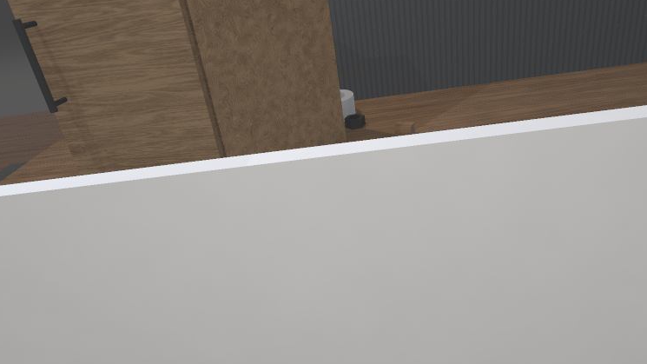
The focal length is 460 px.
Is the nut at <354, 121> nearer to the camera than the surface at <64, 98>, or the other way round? the surface at <64, 98>
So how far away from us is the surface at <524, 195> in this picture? 32.3 cm
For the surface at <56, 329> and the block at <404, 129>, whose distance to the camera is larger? the block at <404, 129>
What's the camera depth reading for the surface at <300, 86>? 80.2 cm
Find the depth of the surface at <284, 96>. 78.2 cm
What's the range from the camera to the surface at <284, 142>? 80.6 cm
